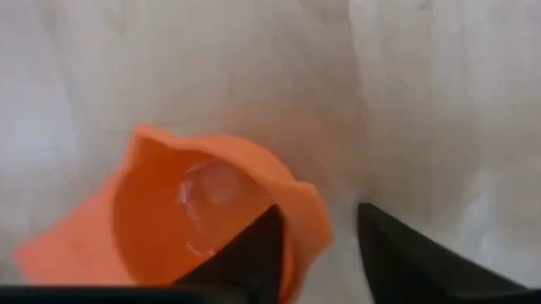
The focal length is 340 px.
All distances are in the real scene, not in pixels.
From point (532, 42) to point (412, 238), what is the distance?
5.8cm

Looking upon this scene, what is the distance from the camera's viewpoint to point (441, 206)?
0.320 feet

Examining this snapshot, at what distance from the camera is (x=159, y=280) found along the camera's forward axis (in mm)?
107

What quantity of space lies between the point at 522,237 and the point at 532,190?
0.015 m

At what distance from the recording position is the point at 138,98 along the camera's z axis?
11.8 centimetres

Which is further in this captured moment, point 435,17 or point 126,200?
point 126,200

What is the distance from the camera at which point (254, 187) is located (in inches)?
4.21

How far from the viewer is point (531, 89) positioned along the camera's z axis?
8.3 cm

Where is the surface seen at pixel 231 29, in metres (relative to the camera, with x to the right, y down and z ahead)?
(-0.012, -0.037, 0.103)

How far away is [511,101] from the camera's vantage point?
0.085 meters

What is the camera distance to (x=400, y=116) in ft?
0.310

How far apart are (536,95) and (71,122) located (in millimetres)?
152

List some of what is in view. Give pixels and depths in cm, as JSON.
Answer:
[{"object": "orange cup", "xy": [192, 220], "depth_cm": 11.7}]

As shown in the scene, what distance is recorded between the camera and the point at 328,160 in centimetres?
10.4

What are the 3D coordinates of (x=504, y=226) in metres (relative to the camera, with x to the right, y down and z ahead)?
(0.068, 0.022, 0.094)

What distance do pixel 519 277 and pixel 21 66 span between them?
0.185m

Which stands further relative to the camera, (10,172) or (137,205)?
(10,172)
